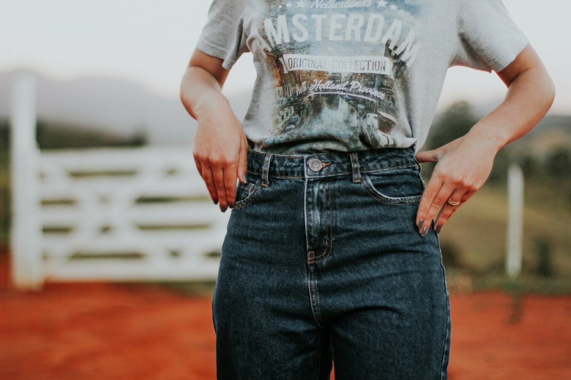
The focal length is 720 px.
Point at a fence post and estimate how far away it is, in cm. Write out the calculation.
Location: (24, 187)
Edges: (22, 75), (27, 288)
Span in pixels = √((27 − 22)² + (288 − 75)²) = 213 px
True span ≈ 143.1 cm
Distance = focal length × true span / span in pixels = 720 × 143.1 / 213 = 483.7 cm
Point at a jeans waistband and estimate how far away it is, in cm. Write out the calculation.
Location: (328, 163)
Edges: (248, 167), (415, 158)
Span in pixels = √((415 − 248)² + (167 − 158)²) = 167 px
True span ≈ 29.2 cm
Distance = focal length × true span / span in pixels = 720 × 29.2 / 167 = 125.9 cm
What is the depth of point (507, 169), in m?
5.496
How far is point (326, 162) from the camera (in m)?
1.246
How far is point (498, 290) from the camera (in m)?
4.966
